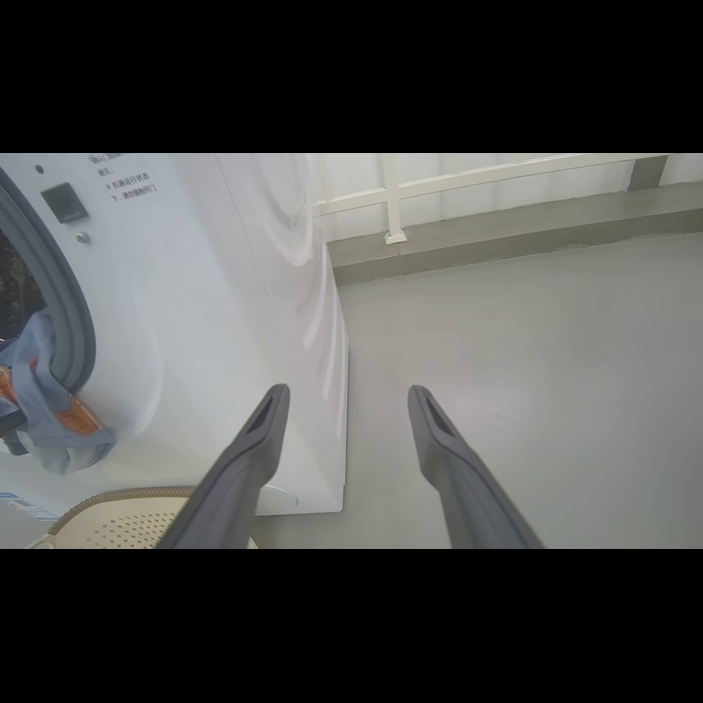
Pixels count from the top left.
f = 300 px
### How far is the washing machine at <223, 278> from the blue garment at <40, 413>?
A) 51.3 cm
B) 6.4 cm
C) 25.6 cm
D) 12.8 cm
C

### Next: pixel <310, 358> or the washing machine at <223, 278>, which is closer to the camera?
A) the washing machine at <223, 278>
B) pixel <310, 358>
A

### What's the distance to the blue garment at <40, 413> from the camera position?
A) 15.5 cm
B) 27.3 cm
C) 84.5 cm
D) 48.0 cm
B

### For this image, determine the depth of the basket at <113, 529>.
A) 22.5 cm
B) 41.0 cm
B

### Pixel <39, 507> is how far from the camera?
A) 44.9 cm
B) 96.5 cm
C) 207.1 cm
A

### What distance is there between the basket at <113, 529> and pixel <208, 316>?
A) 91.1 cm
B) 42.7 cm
B

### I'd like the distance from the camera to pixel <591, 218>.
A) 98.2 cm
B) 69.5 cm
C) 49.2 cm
A

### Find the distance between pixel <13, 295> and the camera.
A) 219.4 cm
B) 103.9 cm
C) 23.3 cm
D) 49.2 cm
D

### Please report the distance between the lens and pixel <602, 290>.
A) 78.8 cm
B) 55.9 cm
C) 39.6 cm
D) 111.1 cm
A

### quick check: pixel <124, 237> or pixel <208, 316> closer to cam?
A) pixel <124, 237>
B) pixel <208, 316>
A

